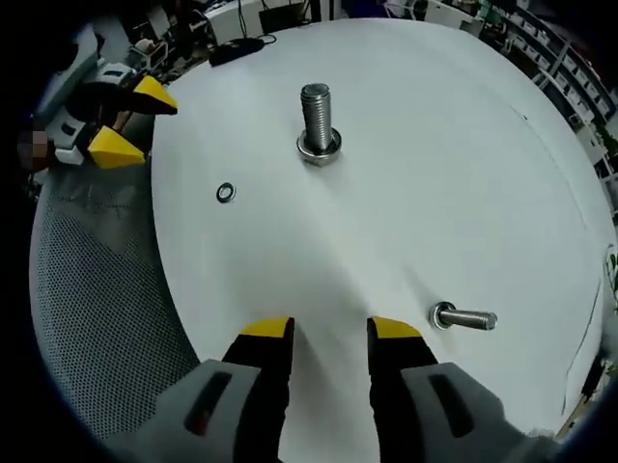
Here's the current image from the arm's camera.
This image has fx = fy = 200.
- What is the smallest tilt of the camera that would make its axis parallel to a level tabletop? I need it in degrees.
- 72 degrees.
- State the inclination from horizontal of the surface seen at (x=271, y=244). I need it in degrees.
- 0 degrees.
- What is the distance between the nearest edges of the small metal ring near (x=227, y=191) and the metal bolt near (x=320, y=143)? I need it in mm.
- 64 millimeters.
